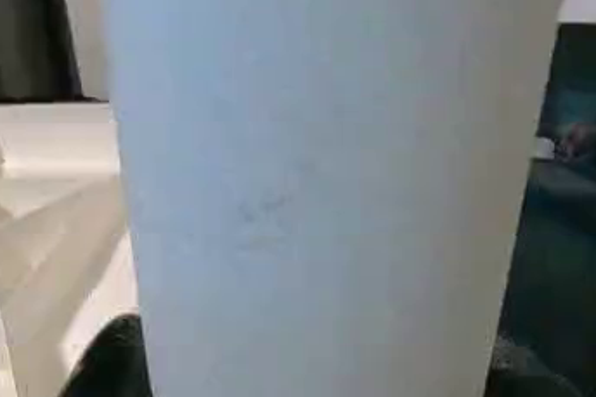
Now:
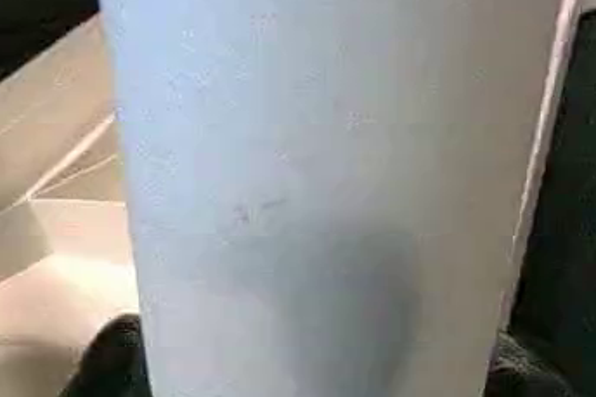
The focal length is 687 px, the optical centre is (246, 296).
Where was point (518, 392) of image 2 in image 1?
on the gripper
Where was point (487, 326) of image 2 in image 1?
on the gripper
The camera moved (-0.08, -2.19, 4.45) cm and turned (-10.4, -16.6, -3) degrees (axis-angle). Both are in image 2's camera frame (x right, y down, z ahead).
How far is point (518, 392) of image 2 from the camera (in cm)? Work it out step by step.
Match in image 1: it moves with the camera, so can't triangulate
Depth ≈ 7.9 cm
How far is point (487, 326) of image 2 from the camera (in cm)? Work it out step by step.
Match in image 1: it moves with the camera, so can't triangulate
Depth ≈ 7.1 cm
